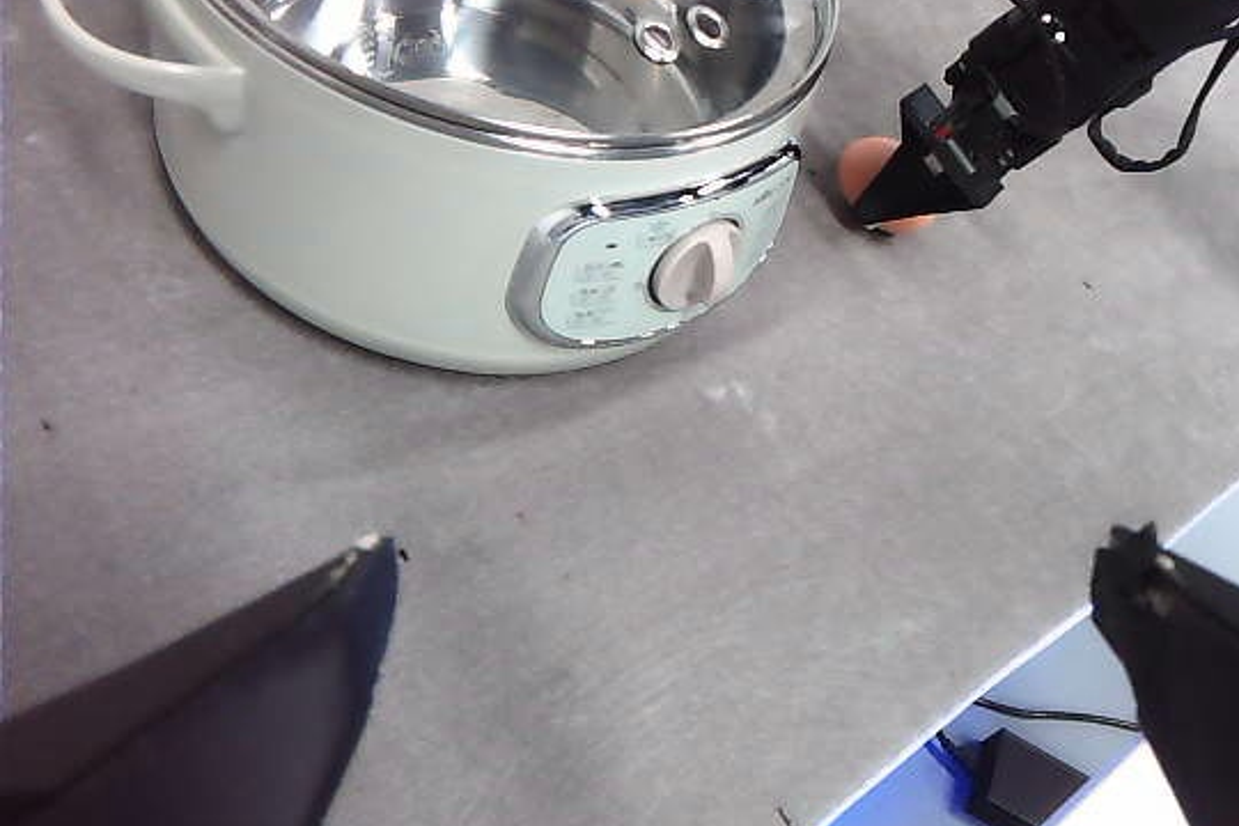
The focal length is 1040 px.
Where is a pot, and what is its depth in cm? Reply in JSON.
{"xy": [482, 67], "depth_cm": 48.7}
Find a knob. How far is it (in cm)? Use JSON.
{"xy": [696, 274], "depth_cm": 36.6}
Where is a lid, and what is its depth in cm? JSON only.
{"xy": [508, 28], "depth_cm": 47.2}
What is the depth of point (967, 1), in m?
0.73
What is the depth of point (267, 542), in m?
0.35
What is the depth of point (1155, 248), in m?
0.62
